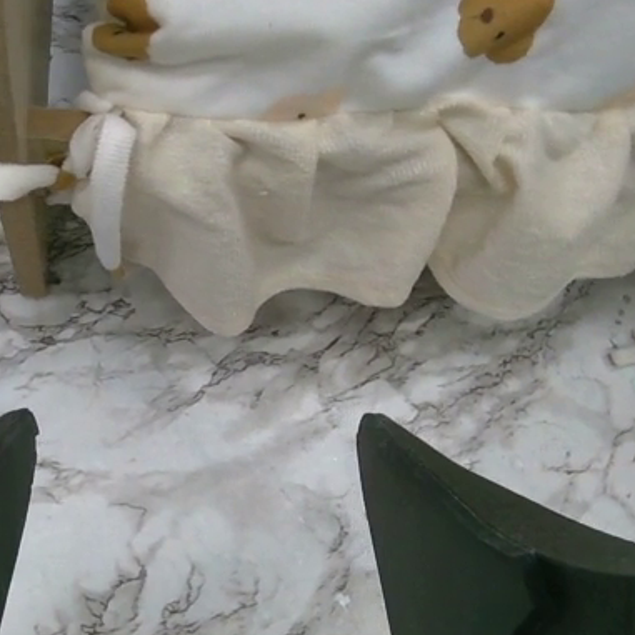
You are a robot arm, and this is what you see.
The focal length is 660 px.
how far left or right do the fingers have to go to be in line with the cream ruffle at pixel (x=517, y=204)
[m] No need to be exact.
Answer:
Right by 0.12 m
What is the forward (approach-axis) distance from the jaw tips to the cream ruffle at pixel (x=517, y=204)? [m] No need to be exact.
Answer:
0.13 m
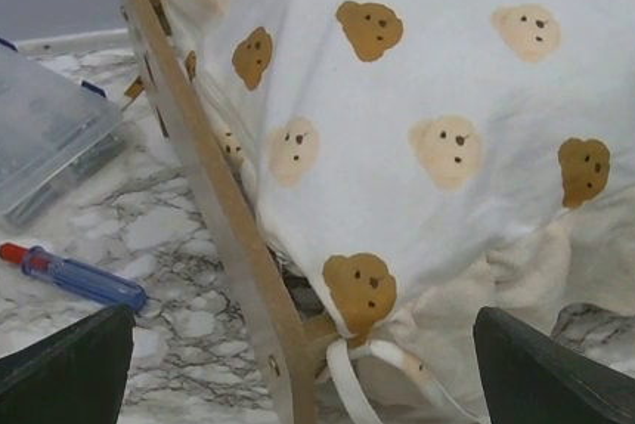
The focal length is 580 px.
how far left or right do the fingers have to go to be in line with the blue-handled screwdriver at pixel (x=70, y=275)
[m] No need to be exact.
Answer:
Left by 0.18 m
What is the forward (approach-axis) distance from the jaw tips to the footboard at pixel (x=284, y=349)? [m] No need to be exact.
Answer:
0.05 m
